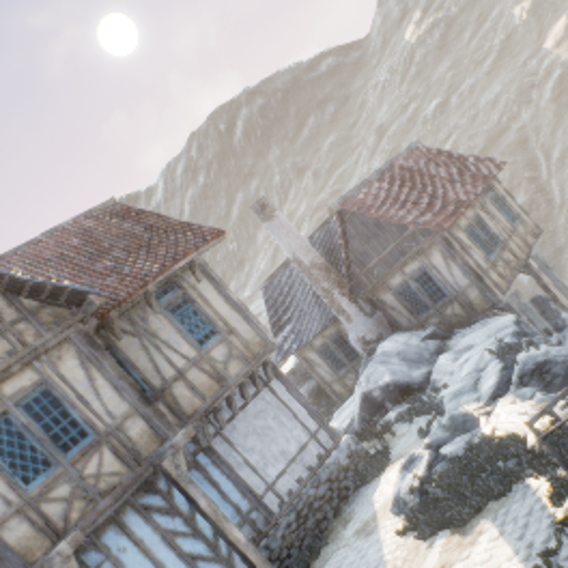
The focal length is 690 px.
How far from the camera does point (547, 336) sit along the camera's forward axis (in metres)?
16.1

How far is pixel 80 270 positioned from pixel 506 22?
75.0 m

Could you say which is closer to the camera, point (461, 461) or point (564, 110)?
point (461, 461)

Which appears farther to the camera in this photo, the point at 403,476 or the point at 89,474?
the point at 403,476

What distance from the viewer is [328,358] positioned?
27770 millimetres

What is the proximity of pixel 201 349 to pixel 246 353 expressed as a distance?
1203 millimetres

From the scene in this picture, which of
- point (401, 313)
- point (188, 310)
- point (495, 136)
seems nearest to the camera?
point (188, 310)

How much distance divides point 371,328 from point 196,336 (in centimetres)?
961

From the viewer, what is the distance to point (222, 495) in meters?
15.2

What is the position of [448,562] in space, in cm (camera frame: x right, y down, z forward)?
(251, 424, 1001)

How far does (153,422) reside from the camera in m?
13.3

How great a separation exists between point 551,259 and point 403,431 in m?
32.2

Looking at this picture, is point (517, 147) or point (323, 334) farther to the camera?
point (517, 147)

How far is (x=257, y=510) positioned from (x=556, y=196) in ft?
137

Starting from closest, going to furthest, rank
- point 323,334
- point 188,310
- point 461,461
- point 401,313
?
point 461,461 → point 188,310 → point 401,313 → point 323,334

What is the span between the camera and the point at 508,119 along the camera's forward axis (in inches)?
2481

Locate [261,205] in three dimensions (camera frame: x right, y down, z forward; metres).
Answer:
(-0.74, -2.73, 25.22)

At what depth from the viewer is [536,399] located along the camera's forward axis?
478 inches

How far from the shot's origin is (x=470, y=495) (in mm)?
10735

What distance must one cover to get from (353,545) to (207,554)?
302 cm

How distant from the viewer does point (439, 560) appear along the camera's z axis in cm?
1027

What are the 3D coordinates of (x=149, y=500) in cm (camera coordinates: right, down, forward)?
(-247, 406, 1266)

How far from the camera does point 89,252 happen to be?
17198mm
